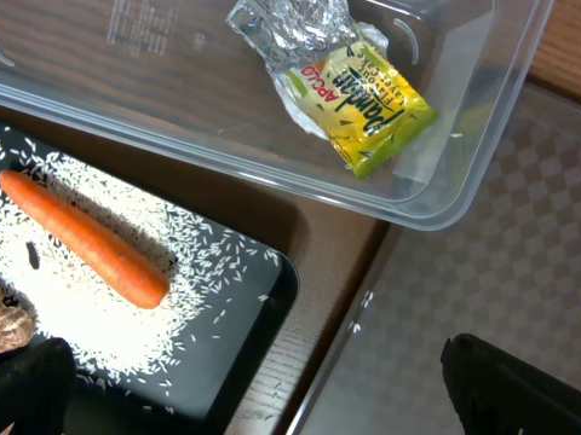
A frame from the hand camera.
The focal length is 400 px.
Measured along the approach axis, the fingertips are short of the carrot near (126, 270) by 14.9 cm.
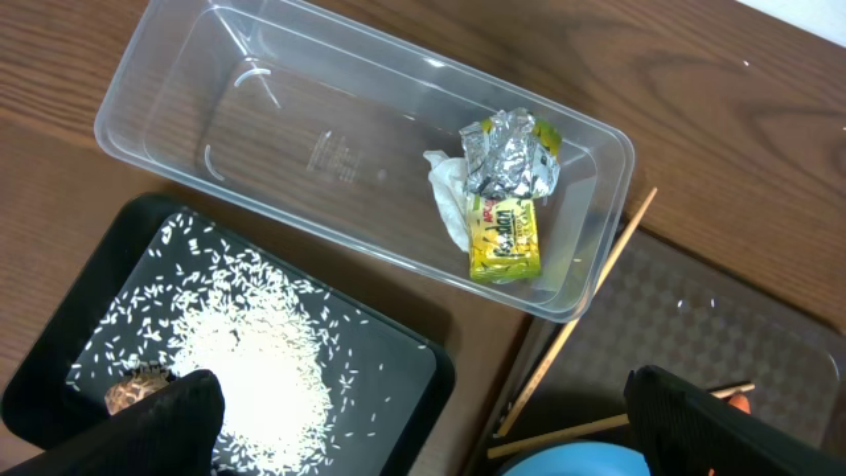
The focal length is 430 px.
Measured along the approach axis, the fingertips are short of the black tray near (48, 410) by 15.4 cm.
